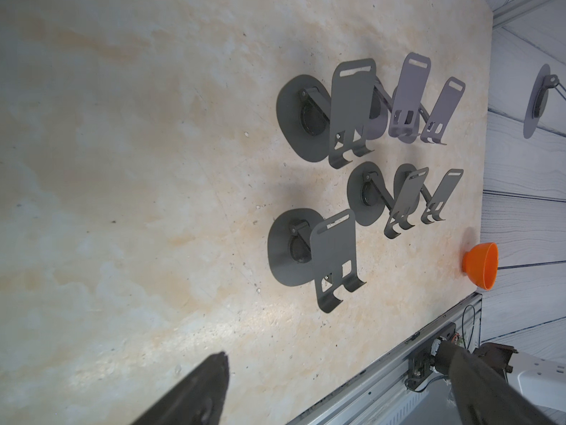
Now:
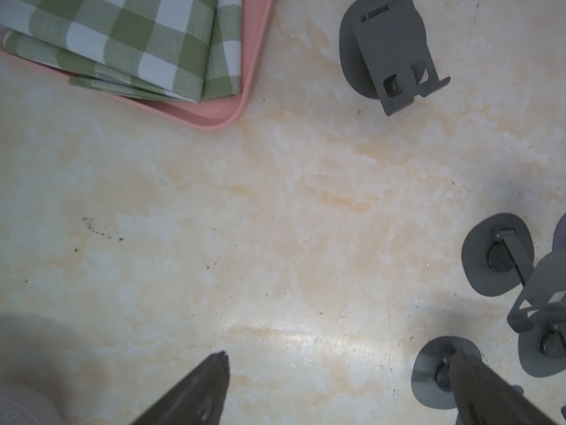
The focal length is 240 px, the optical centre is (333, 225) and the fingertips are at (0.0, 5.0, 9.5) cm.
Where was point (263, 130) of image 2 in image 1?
out of view
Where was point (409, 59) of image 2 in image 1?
out of view
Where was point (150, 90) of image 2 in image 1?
out of view
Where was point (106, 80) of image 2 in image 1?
out of view
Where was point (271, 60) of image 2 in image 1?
out of view
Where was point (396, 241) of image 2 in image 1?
[197, 107]
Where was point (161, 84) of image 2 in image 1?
out of view
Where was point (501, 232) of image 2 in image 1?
[306, 89]
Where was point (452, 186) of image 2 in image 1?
[244, 38]
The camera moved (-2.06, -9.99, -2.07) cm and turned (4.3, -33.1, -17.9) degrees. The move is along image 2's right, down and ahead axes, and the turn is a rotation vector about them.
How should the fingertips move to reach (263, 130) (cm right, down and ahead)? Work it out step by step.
Same point in image 1: out of view, so can't triangulate
Estimated depth ≈ 21.5 cm
Right of the camera ≈ -6.4 cm
Down from the camera ≈ -8.0 cm
From the fingertips = (right, down, depth) - fingertips = (-6.4, -8.0, 21.5) - (0.0, 5.0, 9.5) = (-6.4, -13.0, 12.0) cm
Is that point where the fingertips would close? no
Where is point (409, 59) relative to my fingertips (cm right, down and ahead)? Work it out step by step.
Same point in image 1: out of view, so can't triangulate
Estimated depth ≈ 20.3 cm
Right of the camera ≈ 6.4 cm
Down from the camera ≈ -13.2 cm
From the fingertips = (right, down, depth) - fingertips = (6.4, -13.2, 20.3) - (0.0, 5.0, 9.5) = (6.4, -18.2, 10.8) cm
Is that point where the fingertips would close? no
